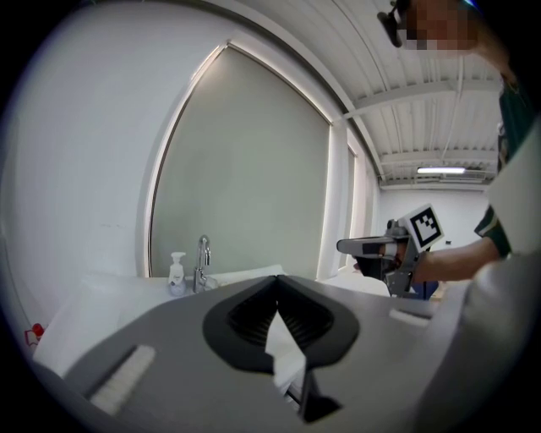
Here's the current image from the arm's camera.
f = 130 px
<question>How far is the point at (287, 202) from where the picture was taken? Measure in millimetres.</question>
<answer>1012 mm</answer>
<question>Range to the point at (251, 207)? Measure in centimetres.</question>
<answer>80.3 cm</answer>
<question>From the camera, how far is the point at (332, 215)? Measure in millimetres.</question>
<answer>1409 mm</answer>
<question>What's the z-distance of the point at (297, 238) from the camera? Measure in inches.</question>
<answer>43.5 in</answer>
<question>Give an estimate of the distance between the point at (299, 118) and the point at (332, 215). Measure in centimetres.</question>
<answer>111.0 cm</answer>
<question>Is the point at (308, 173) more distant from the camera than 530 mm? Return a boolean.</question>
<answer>true</answer>
